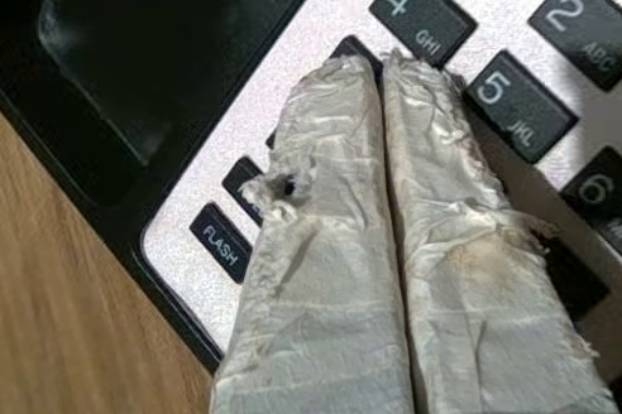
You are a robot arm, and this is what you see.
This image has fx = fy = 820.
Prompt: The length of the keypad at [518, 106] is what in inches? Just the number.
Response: 0.6

